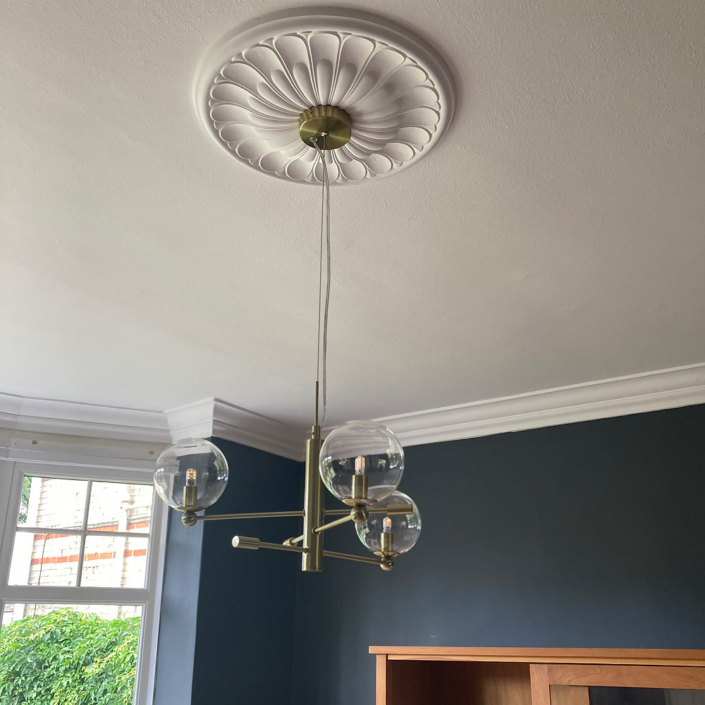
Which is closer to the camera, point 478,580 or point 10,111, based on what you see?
point 10,111

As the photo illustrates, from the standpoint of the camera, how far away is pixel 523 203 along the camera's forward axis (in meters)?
1.88

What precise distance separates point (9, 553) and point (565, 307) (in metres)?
2.67

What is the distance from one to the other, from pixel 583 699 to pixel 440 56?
6.65 ft

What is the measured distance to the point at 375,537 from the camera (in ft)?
5.97

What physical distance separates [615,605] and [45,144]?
268cm

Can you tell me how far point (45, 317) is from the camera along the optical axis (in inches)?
102

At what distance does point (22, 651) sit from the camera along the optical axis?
10.5 ft

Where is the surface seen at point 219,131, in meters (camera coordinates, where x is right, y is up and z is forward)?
(-0.30, 0.49, 1.61)

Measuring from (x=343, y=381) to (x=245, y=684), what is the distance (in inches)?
60.5

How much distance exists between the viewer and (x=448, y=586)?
3.38 meters

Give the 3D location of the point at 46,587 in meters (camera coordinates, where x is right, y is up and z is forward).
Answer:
(-1.41, -1.08, 3.32)

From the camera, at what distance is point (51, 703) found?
10.5 ft

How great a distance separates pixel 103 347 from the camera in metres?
2.85

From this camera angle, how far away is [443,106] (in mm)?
1531

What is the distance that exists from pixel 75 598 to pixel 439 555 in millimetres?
1718

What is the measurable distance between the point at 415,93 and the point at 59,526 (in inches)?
112

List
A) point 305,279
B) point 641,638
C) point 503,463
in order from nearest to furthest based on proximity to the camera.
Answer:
1. point 305,279
2. point 641,638
3. point 503,463

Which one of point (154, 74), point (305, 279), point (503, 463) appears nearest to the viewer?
point (154, 74)

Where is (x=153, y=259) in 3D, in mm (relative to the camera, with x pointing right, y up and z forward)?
(-601, 282, 2180)

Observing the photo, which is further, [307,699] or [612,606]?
[307,699]

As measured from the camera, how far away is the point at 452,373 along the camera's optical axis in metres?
3.06

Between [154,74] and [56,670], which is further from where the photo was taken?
[56,670]
